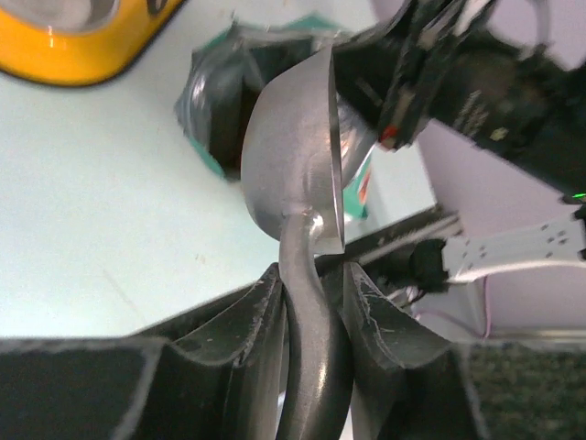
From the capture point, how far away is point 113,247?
443 mm

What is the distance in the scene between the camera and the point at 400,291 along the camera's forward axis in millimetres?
698

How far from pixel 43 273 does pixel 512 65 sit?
0.430 meters

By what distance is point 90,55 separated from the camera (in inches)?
17.33

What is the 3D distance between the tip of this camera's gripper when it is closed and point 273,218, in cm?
2.7

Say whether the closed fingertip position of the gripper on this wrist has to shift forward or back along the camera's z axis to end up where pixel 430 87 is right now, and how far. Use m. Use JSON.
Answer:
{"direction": "forward", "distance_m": 0.055}

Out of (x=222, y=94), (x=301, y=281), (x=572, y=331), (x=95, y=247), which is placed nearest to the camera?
(x=301, y=281)

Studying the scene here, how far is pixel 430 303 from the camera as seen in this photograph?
77.5 cm

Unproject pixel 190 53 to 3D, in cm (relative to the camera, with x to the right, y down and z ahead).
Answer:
(-14.0, -23.0, 55.4)

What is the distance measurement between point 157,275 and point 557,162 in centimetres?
40.9

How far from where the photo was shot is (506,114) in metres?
0.199

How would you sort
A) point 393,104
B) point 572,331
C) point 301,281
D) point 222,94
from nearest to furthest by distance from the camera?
1. point 301,281
2. point 393,104
3. point 222,94
4. point 572,331

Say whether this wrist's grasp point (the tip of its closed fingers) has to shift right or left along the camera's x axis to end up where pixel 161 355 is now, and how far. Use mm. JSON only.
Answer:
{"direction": "left", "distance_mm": 22}

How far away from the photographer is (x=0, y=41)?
397mm

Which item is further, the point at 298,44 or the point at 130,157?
the point at 130,157

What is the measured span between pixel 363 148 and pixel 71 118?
33.6 cm

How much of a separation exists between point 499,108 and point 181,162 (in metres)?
0.400

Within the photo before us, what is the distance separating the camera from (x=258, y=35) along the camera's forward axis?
257 mm

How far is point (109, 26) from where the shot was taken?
0.443 m

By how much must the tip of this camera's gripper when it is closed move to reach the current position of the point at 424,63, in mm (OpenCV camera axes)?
(61, -103, 58)

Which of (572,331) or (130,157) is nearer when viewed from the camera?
(130,157)

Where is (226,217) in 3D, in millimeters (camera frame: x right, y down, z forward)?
(-87, -3, 536)

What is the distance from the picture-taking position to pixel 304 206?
0.148m

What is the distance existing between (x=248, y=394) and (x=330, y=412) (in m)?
0.038

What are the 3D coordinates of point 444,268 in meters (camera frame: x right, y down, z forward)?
(0.228, 0.072, 0.576)

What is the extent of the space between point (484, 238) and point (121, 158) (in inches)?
18.80

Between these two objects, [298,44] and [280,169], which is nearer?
[280,169]
